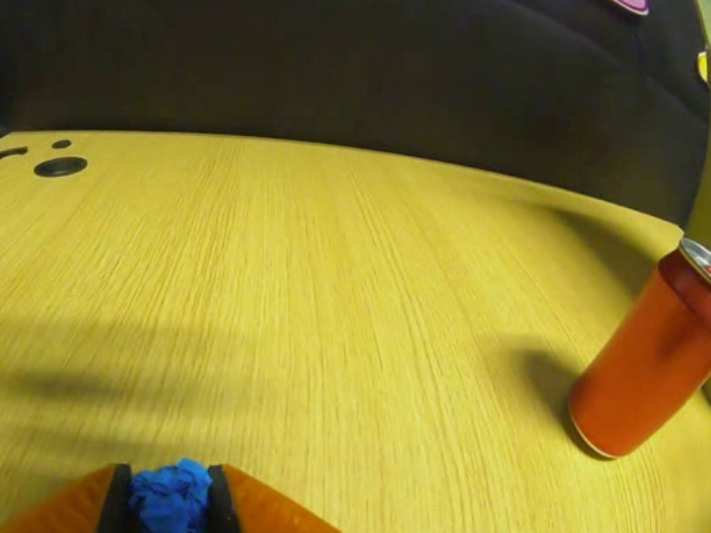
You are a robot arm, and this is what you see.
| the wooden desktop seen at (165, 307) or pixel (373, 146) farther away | Pixel (373, 146) |
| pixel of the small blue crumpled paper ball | (169, 507) |
